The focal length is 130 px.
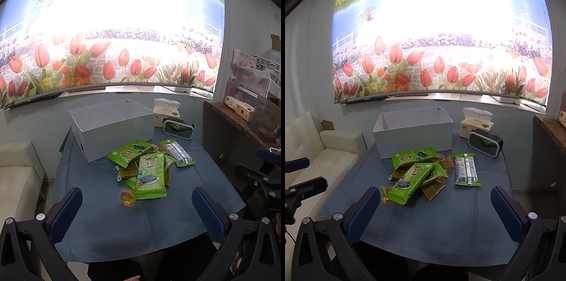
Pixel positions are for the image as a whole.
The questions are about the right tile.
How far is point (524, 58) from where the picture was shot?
461mm

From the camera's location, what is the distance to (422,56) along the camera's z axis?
1.960 ft

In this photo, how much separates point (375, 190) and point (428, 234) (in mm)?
229

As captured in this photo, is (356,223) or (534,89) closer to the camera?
(356,223)

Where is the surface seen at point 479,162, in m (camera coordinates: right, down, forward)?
(0.190, 0.077, 0.440)

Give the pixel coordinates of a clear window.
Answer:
(467,170)

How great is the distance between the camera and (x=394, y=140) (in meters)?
0.462

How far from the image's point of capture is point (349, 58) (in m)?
0.655

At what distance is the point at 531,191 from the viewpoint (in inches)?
32.88

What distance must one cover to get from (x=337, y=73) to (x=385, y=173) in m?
0.857

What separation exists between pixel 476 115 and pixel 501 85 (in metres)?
0.280

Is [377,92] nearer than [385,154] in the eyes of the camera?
No

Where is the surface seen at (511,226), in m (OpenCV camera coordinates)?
(0.057, 0.057, 0.061)

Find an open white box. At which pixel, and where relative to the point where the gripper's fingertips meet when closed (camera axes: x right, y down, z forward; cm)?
(415, 140), offset (-4.6, -4.4, 34.9)

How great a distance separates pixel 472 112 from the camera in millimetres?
533

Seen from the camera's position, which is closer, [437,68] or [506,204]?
[506,204]

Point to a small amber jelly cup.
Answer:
[384, 194]

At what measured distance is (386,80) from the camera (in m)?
0.703

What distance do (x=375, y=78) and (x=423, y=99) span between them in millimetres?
324

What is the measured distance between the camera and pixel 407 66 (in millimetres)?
640
